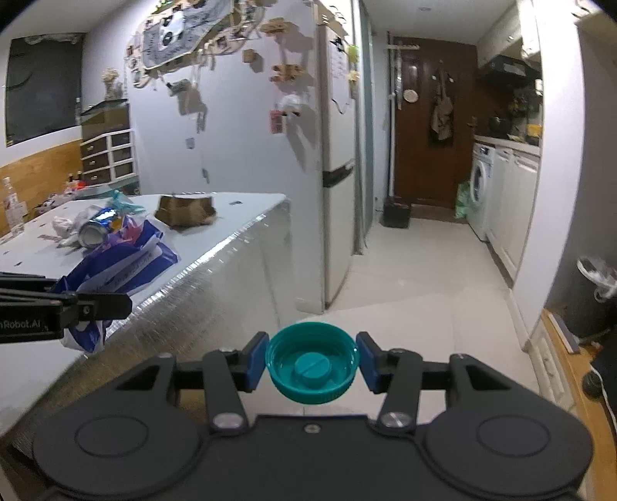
How far does the camera sit from the teal cap near (311, 362)?
[A] 0.12 m
[B] 0.06 m
Answer:
[A] 0.12 m
distance camera the surface at (534, 177)
[A] 0.65 m
[B] 1.16 m
Answer:
[B] 1.16 m
Which sits closer to the camera, the surface at (180, 66) or the surface at (156, 157), in this frame?
[A] the surface at (156, 157)
[B] the surface at (180, 66)
Answer:
[B] the surface at (180, 66)
